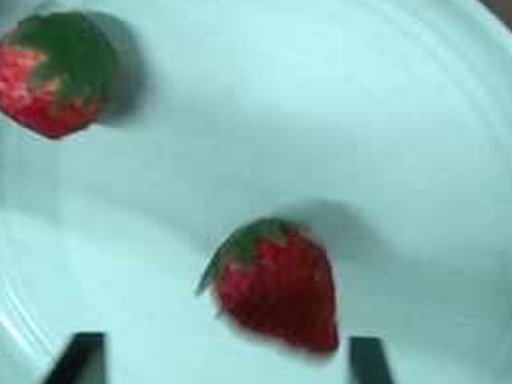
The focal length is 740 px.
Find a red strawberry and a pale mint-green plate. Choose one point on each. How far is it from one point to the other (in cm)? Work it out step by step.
Red strawberry: pixel (56, 64), depth ~ 18.0 cm
Pale mint-green plate: pixel (314, 75), depth ~ 18.9 cm
Offset across the image ~ 6.3 cm
Depth offset = 18.9 - 18.0 = 0.9 cm
Distance = sqrt(offset across the image**2 + depth offset**2) = sqrt(6.3**2 + 0.9**2) = 6.4 cm
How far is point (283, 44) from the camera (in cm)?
18.9
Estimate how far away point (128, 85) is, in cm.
20.6
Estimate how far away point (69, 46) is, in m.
0.183
